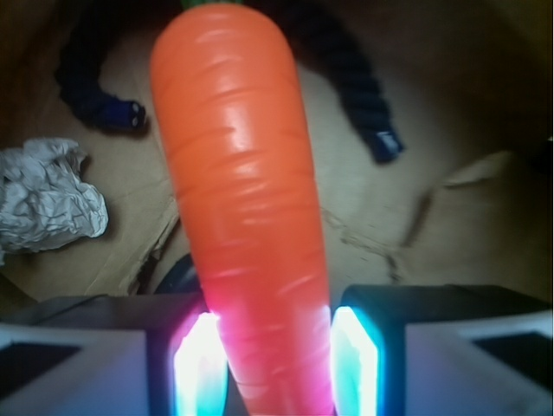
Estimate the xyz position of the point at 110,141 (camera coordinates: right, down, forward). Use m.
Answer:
(-0.081, -0.037, 0.147)

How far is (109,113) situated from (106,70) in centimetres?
2.9

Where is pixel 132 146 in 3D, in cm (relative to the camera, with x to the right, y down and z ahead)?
(-6.8, -3.5, 14.8)

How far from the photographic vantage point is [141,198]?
14.5 centimetres

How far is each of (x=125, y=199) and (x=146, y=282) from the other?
0.043 m

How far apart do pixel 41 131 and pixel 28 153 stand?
0.041 metres

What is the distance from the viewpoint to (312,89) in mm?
150

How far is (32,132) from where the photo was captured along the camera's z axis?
0.480ft

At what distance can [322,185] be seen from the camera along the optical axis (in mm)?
149

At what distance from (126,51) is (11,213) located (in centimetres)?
10.0

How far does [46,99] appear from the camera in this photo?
0.477 ft

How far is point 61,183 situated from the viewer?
0.119 m

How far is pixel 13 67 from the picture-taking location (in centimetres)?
13.1

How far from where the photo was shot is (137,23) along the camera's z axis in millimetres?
148

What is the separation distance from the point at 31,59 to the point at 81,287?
0.122 meters

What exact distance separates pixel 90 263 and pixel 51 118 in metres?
0.082

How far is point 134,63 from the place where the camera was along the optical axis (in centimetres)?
14.9

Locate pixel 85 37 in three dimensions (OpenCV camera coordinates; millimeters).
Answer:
(-92, -90, 138)
